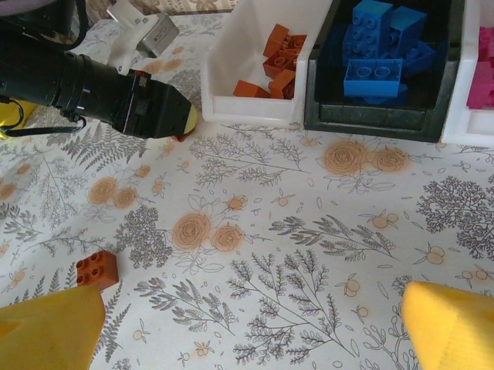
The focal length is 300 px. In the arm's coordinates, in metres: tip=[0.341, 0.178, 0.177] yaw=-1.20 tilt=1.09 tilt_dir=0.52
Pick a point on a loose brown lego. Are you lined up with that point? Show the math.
Loose brown lego: pixel (96, 270)
Spot straight below the gripper: (312, 357)
Offset right in the picture: about -0.194 m
Offset up in the picture: about 0.079 m
Picture right, in the arm's axes = (cos(yaw), sin(yaw)) = (cos(-1.20), sin(-1.20)) = (0.362, -0.932)
Picture up, in the arm's axes = (-sin(yaw), cos(yaw)) = (0.932, 0.362)
Move = offset right * picture right + offset up * picture up = -0.194 * (0.362, -0.932) + 0.079 * (0.932, 0.362) = (0.003, 0.209) m
Target = tip + move = (0.341, 0.178) + (0.003, 0.209) = (0.344, 0.387) m
Length of the move = sqrt(0.003^2 + 0.209^2) = 0.209 m
Lined up (within 0.02 m)? 0.209 >= 0.02, so no
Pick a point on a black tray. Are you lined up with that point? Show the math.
Black tray: pixel (370, 119)
Spot straight below the gripper: (312, 357)
Offset right in the picture: about 0.082 m
Offset up in the picture: about 0.181 m
Picture right, in the arm's axes = (cos(yaw), sin(yaw)) = (cos(-1.20), sin(-1.20)) = (0.362, -0.932)
Picture up, in the arm's axes = (-sin(yaw), cos(yaw)) = (0.932, 0.362)
Move = offset right * picture right + offset up * picture up = 0.082 * (0.362, -0.932) + 0.181 * (0.932, 0.362) = (0.198, -0.011) m
Target = tip + move = (0.341, 0.178) + (0.198, -0.011) = (0.539, 0.167) m
Length of the move = sqrt(0.198^2 + (-0.011)^2) = 0.198 m
Lined up (within 0.02 m)? 0.198 >= 0.02, so no
